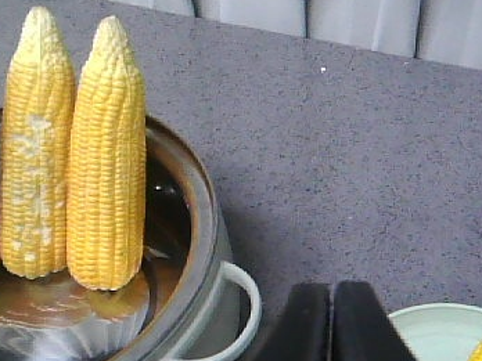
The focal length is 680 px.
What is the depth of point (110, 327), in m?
0.481
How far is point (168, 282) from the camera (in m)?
0.486
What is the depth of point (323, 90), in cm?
70.0
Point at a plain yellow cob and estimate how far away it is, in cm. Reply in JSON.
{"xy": [39, 94], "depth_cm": 43.7}
